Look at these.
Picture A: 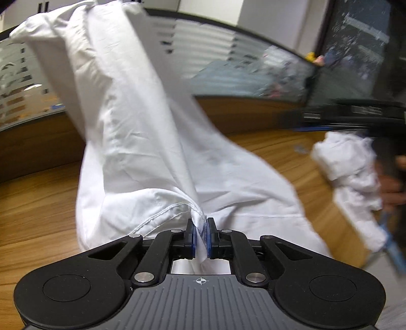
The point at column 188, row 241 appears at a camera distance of 0.11 m.
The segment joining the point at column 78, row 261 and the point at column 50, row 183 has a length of 0.41 m.
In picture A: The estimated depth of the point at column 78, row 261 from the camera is 0.07 m.
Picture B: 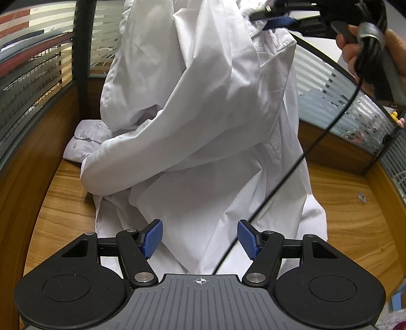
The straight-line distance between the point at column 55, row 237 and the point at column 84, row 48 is 0.42 m.
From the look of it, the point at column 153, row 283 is 0.06 m from the camera.
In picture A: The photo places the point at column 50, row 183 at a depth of 0.34 m.
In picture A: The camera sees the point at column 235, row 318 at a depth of 0.05 m.
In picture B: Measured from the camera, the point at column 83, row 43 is 0.30 m away.
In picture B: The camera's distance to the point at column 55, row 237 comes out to 0.24 m.
